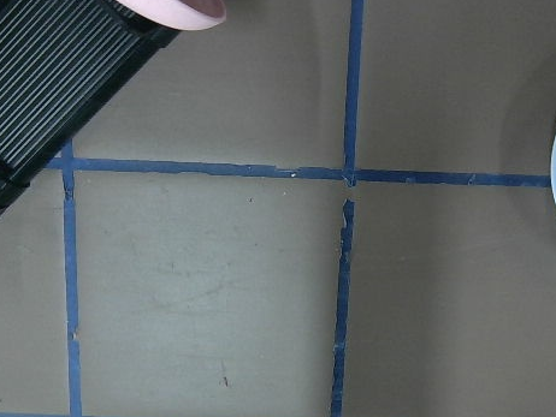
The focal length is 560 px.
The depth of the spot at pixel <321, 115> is 19 inches.
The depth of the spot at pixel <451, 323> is 20 inches.
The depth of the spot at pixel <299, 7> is 18 inches.
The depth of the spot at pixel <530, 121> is 18 inches.
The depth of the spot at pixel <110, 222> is 19 inches.
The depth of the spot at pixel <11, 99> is 18 inches.
